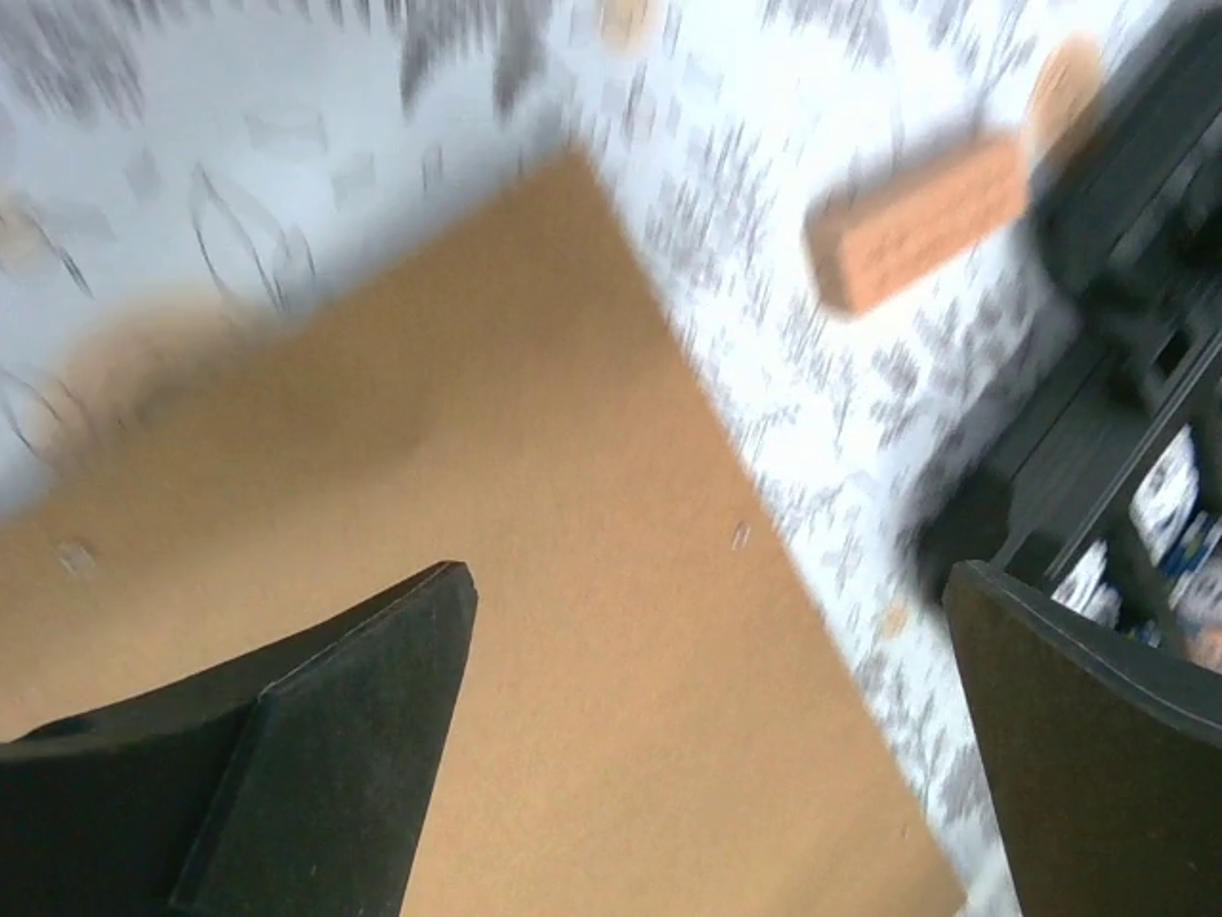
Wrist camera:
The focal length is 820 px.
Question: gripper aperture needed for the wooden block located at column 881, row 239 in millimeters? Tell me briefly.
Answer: Somewhere near 26 mm.

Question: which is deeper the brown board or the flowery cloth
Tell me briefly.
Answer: Probably the brown board.

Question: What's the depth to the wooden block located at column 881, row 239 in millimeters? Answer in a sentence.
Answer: The depth is 218 mm.

